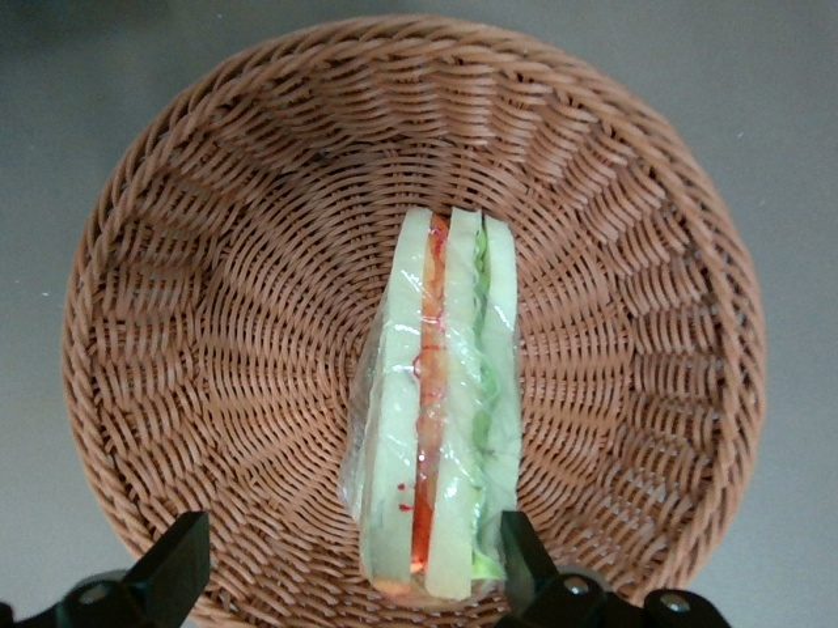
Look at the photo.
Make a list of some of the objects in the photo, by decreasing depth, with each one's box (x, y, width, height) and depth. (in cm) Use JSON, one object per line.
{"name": "brown wicker basket", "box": [63, 16, 702, 611], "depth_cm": 24.8}
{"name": "wrapped sandwich", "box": [340, 208, 181, 399], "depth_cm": 16.4}

